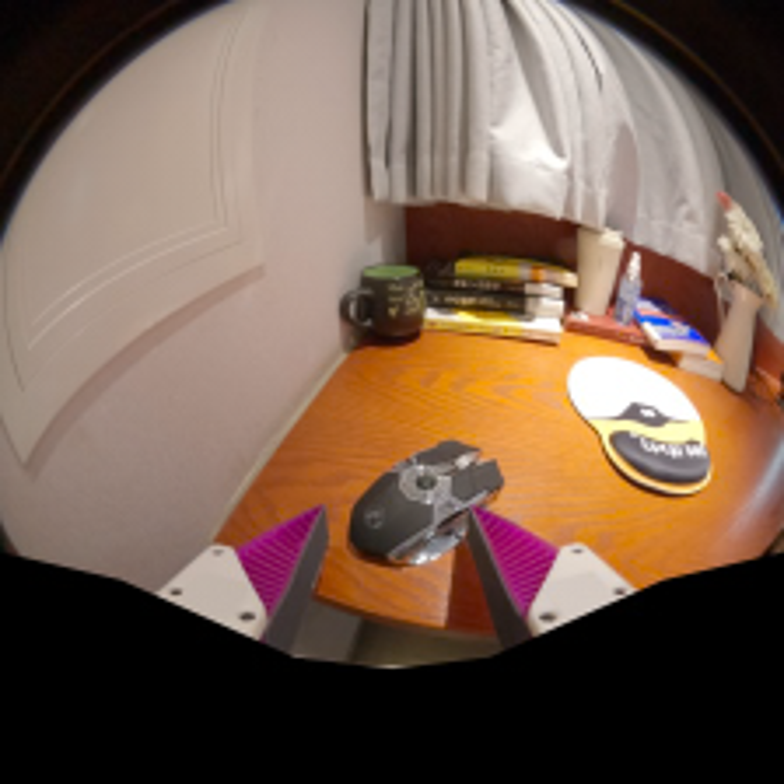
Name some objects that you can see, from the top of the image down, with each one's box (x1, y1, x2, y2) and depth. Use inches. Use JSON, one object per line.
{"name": "white cup", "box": [574, 228, 623, 315], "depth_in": 15.0}
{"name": "clear spray bottle", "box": [612, 252, 640, 326], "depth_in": 15.3}
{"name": "book", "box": [424, 256, 578, 287], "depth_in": 18.1}
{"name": "dark green mug", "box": [340, 266, 427, 340], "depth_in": 15.0}
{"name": "book", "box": [424, 266, 528, 294], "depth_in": 18.4}
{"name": "book", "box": [424, 287, 564, 318], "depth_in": 18.3}
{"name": "book", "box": [424, 308, 564, 343], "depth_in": 17.4}
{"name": "book", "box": [564, 308, 648, 346], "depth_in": 17.0}
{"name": "black computer mouse", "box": [350, 441, 504, 564], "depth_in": 7.4}

